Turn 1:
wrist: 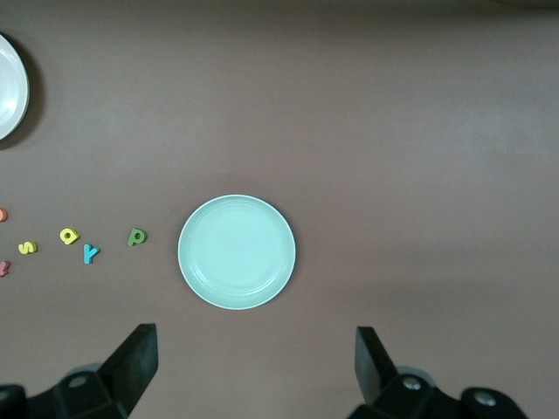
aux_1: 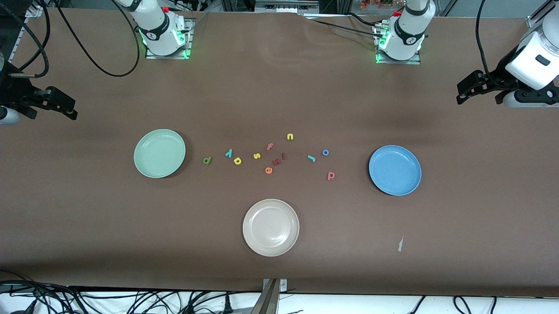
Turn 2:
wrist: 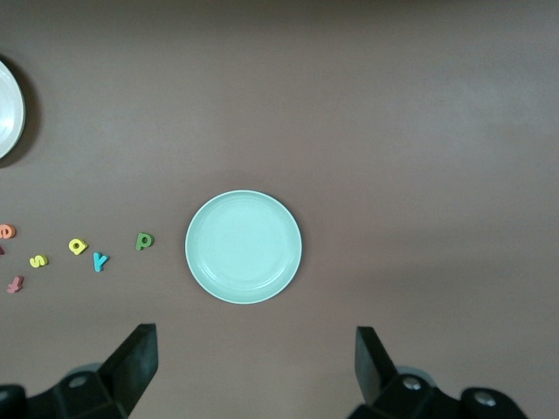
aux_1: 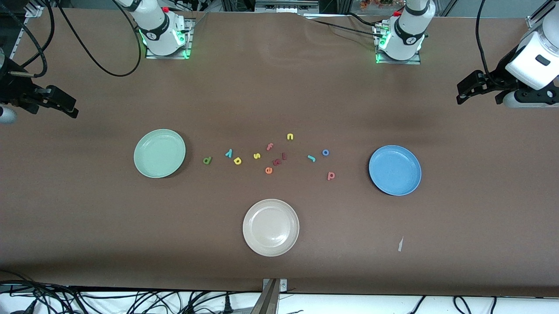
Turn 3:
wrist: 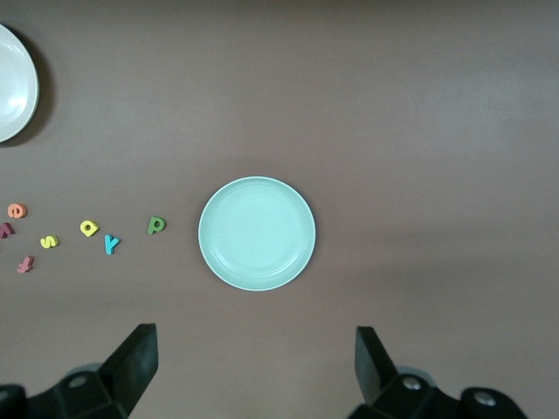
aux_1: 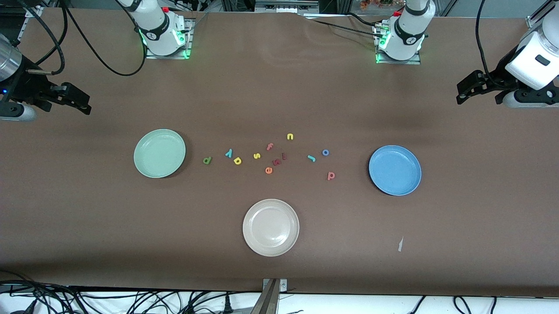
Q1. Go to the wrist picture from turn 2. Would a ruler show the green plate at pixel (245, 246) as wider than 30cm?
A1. No

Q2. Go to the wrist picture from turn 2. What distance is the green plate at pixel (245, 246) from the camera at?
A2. About 60.0cm

